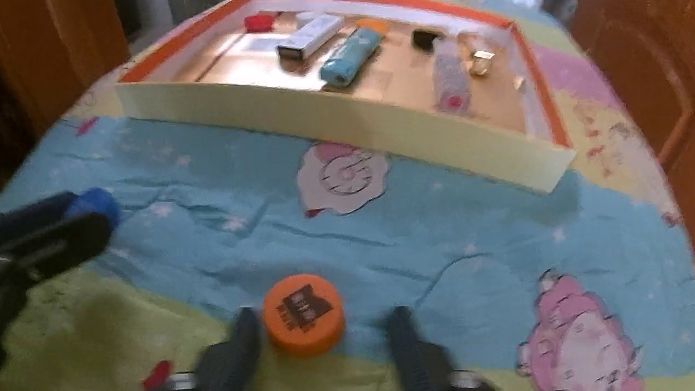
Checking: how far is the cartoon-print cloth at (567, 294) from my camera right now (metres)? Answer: Around 0.127 m.
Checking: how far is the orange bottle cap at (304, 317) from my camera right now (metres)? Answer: Around 0.117 m.
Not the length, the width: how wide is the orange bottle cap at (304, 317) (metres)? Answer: Around 0.028 m.
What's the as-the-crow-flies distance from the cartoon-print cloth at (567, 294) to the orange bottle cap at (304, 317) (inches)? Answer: Around 4.8 in.
